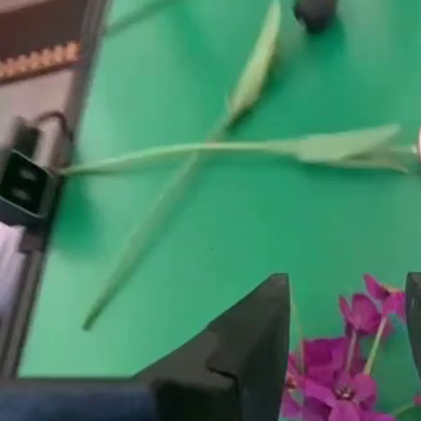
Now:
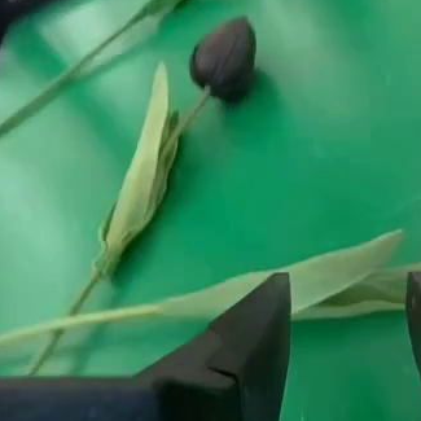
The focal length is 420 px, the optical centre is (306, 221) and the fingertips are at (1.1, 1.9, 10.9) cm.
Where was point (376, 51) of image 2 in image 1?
[417, 17]
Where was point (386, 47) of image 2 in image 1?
out of view
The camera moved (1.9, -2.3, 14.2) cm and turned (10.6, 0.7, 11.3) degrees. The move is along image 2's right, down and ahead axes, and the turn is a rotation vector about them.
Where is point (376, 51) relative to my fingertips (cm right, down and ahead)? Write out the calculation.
Same point in image 1: (417, 17)
Lens distortion: small
Corrected for the turn = (417, 17) rotated by (-10.6, -0.7, -11.3) degrees = (372, 90)
Shift in y = 90 − 51 = 39 px
Pixels from centre = 90 − 221 = -131 px
Depth = (focal length × move down − pixels from centre × move ahead) / shift = (420 × (-2.3) − (-131) × 14.2) / 39 = (-966 − (-1860.2)) / 39 = 894.2 / 39 = 22.9 cm
Right of the camera = (x − centre x) × depth / focal length = (376 − 306) × 22.9 / 420 = 3.8 cm
Down from the camera = (y − centre y) × depth / focal length = (51 − 221) × 22.9 / 420 = -9.3 cm
From the fingertips = (right, down, depth) − fingertips = (3.8, -9.3, 22.9) − (1.1, 1.9, 10.9) = (2.7, -11.2, 12.0) cm
Between the fingers? no
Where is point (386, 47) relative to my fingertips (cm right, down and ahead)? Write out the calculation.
Same point in image 1: out of view, so can't triangulate
Depth ≈ 22.2 cm
Right of the camera = (x − centre x) × depth / focal length = (386 − 306) × 22.2 / 420 = 4.2 cm
Down from the camera = (y − centre y) × depth / focal length = (47 − 221) × 22.2 / 420 = -9.2 cm
From the fingertips = (right, down, depth) − fingertips = (4.2, -9.2, 22.2) − (1.1, 1.9, 10.9) = (3.1, -11.1, 11.3) cm
Between the fingers? no
